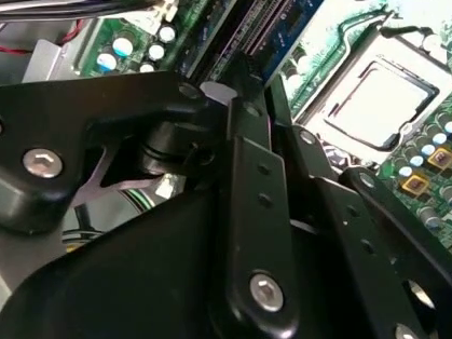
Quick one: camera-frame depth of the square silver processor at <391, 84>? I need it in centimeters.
17.9
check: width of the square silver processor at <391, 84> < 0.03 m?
No.
